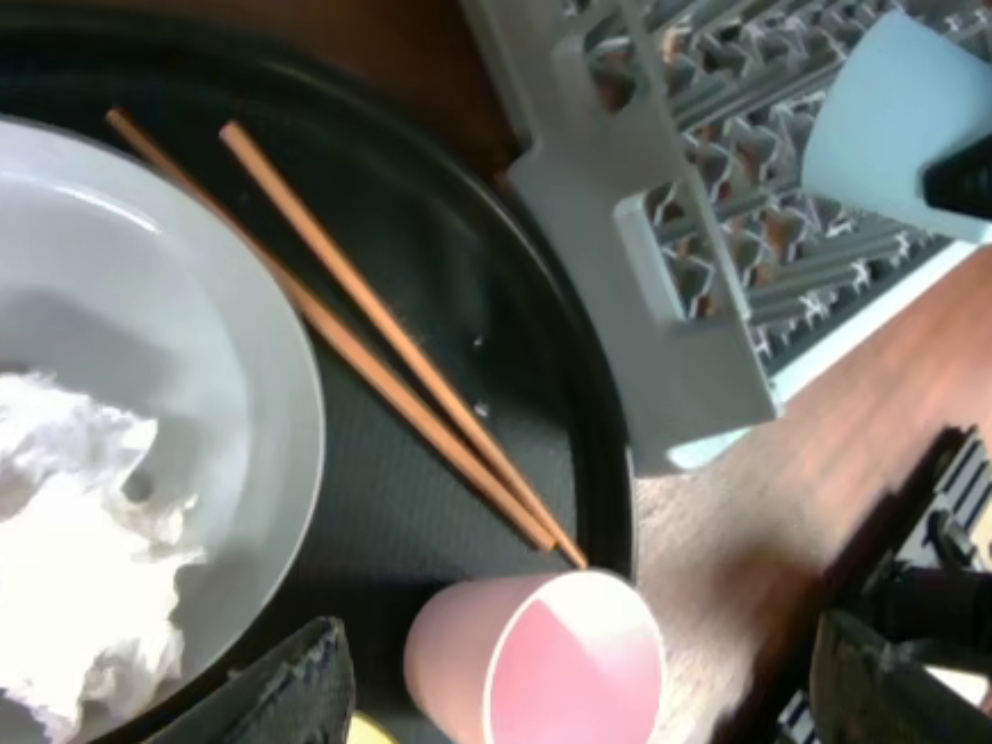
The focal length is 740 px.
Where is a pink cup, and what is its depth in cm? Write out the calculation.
Location: (532, 651)
Edge pixels: (410, 694), (663, 681)
Apparent size = sqrt((663 - 410)^2 + (694 - 681)^2) = 253 px
Real size ≈ 9.7 cm
Distance from the camera = focal length * real size / apparent size = 740 * 9.7 / 253 = 28.4 cm
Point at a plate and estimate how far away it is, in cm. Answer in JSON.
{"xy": [101, 288], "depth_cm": 24.7}
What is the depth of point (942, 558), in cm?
52.4
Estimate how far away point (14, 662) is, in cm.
20.3
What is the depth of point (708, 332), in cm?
31.7
